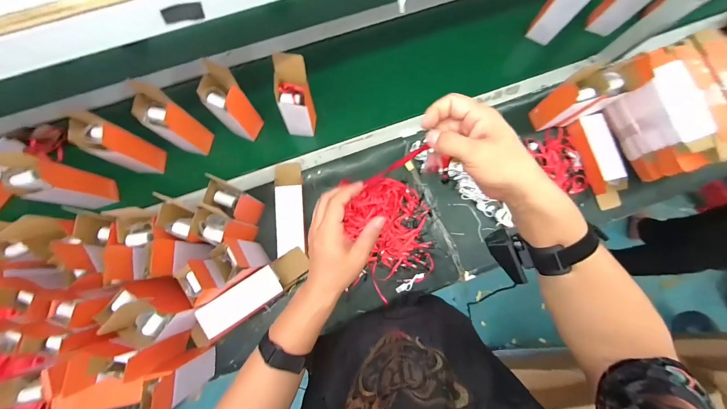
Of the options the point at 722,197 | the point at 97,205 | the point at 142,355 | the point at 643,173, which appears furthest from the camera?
the point at 722,197

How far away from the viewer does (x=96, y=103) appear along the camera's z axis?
0.782 m

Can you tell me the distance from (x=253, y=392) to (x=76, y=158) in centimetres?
80.2

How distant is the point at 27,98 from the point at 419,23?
1230 mm

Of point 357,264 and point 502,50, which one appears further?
point 502,50

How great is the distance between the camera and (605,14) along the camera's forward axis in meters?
0.823

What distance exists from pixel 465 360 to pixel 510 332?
133.2cm

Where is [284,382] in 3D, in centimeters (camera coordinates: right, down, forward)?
(-10.5, 23.7, 40.9)

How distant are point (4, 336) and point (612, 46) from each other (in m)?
1.468

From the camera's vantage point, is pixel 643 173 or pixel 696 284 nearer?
pixel 643 173

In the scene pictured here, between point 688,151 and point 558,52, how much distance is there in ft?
1.597

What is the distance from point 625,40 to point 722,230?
0.822 m

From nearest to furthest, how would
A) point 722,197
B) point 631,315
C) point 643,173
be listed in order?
point 631,315, point 643,173, point 722,197

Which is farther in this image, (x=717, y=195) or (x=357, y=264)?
(x=717, y=195)

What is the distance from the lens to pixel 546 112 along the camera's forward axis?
2.439 feet

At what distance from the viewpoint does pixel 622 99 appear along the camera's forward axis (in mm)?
768

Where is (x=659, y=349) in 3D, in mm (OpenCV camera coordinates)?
(303, 148, 313)

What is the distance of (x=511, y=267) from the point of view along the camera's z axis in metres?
0.370

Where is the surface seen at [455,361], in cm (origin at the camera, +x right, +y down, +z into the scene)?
(10.8, 18.5, 36.2)

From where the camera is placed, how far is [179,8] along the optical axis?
29.9 centimetres

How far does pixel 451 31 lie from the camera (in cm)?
107.0

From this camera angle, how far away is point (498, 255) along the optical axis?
1.220ft

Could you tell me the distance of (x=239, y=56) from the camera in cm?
85.8
